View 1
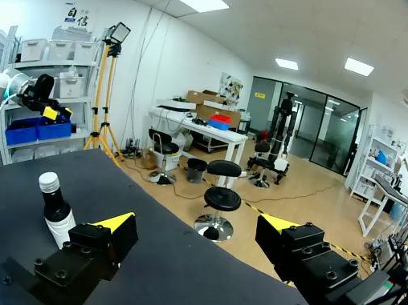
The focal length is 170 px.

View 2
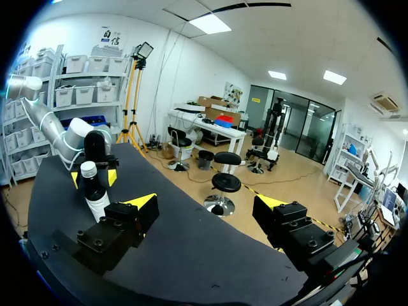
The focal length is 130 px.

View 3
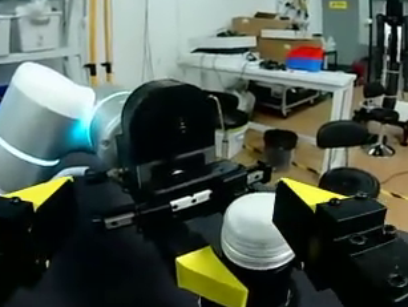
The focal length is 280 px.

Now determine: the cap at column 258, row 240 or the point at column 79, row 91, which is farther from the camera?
The point at column 79, row 91.
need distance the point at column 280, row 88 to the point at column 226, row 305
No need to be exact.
~10 ft.
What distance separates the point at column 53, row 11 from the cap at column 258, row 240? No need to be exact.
~6 ft.
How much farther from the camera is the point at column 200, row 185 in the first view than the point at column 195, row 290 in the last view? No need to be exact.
7 ft.
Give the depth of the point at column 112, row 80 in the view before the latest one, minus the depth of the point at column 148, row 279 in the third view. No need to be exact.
4 ft.
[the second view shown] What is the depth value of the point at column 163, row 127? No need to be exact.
~9 ft.
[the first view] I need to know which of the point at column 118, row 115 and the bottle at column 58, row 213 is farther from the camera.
The point at column 118, row 115.
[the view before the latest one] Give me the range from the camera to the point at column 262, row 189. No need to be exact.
~6 ft.
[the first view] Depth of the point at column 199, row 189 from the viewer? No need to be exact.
~7 ft.
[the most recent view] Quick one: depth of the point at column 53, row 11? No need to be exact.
~4 ft.
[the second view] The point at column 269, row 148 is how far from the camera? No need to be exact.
~9 ft.
